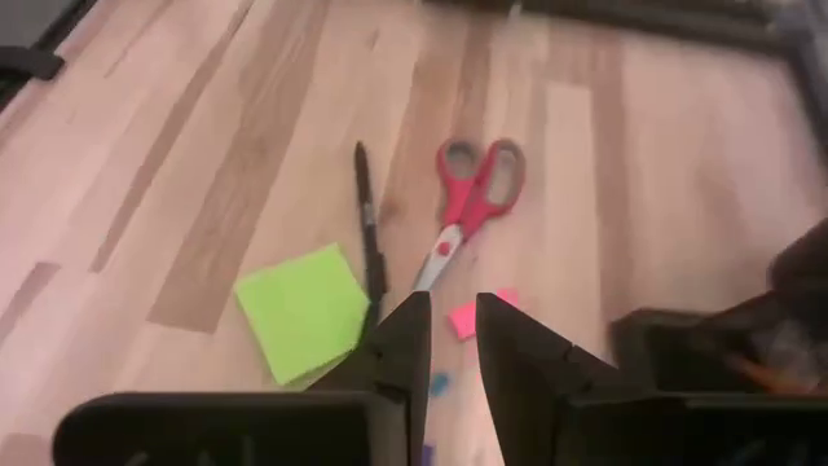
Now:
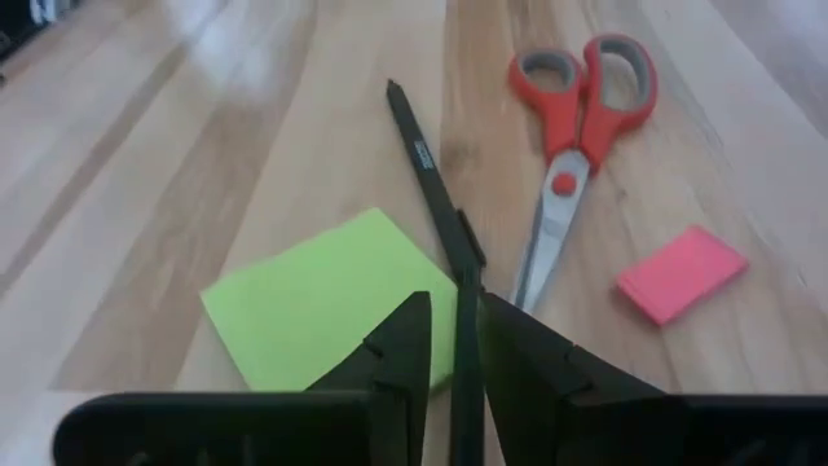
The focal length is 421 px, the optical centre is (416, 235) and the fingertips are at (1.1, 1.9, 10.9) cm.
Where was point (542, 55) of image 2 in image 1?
[463, 143]
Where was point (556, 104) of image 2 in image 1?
[458, 188]
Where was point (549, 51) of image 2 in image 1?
[468, 141]
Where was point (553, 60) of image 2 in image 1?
[469, 148]
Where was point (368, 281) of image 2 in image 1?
[323, 293]
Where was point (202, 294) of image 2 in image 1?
[234, 286]
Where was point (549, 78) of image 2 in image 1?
[463, 163]
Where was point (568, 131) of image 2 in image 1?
[458, 211]
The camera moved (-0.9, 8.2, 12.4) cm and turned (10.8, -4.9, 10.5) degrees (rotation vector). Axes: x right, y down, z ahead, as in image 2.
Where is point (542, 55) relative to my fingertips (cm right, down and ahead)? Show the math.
In image 1: (463, 143)
Lens distortion: small
With the camera's turn undone = (463, 143) rotated by (-10.8, 4.9, -10.5) degrees = (488, 213)
Disparity in y = 213 - 55 = 158 px
Pixels from centre = 213 - 235 = -22 px
Depth = (focal length * move down - pixels from centre * move ahead) / disparity = (421 * 8.2 - (-22) * 12.4) / 158 = (3452.2 - (-272.8)) / 158 = 3725 / 158 = 23.6 cm
Right of the camera ~ 7.1 cm
Down from the camera ~ -10.2 cm
Offset = (right, down, depth) - fingertips = (7.1, -10.2, 23.6) - (1.1, 1.9, 10.9) = (6.0, -12.1, 12.7) cm
Would the fingertips close on that exact spot? no
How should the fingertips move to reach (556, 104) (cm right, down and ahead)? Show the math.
In image 1: (458, 188)
Lens distortion: small
With the camera's turn undone = (458, 188) rotated by (-10.8, 4.9, -10.5) degrees = (492, 257)
Disparity in y = 257 - 104 = 153 px
Pixels from centre = 257 - 235 = 22 px
Depth = (focal length * move down - pixels from centre * move ahead) / disparity = (421 * 8.2 - 22 * 12.4) / 153 = (3452.2 - 272.8) / 153 = 3179.4 / 153 = 20.8 cm
Right of the camera = (x - centre x) * depth / focal length = (556 - 416) * 20.8 / 421 = 6.9 cm
Down from the camera = (y - centre y) * depth / focal length = (104 - 235) * 20.8 / 421 = -6.5 cm
Offset = (right, down, depth) - fingertips = (6.9, -6.5, 20.8) - (1.1, 1.9, 10.9) = (5.8, -8.4, 9.9) cm
Would the fingertips close on that exact spot? no
